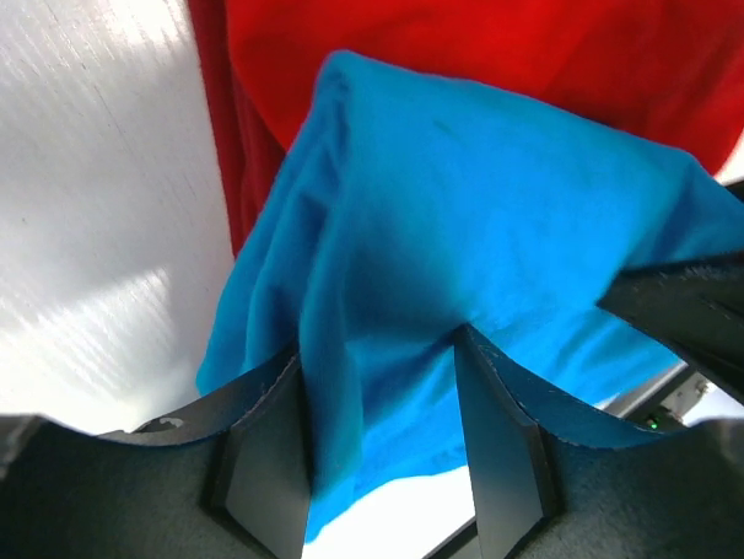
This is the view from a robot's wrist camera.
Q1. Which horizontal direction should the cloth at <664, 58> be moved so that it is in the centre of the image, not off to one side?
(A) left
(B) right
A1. A

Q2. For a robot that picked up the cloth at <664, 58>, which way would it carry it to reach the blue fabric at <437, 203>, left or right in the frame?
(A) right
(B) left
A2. B

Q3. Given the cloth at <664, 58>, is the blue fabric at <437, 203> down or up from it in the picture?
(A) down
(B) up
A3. A

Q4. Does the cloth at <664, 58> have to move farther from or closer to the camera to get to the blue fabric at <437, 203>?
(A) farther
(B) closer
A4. B

